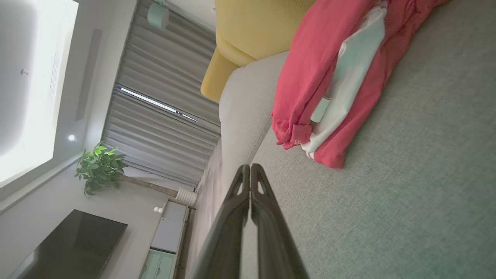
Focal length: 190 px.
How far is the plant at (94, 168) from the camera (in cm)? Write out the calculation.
Real size ≈ 71.3 cm
Opposite edges: (75, 174), (122, 161)
Apparent size = √((122 - 75)² + (174 - 161)²) = 49 px
Depth = focal length · real size / apparent size = 190 · 71.3 / 49 = 276.5 cm
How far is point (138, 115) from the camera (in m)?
3.499
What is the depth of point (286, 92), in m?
0.235
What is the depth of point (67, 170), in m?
3.026
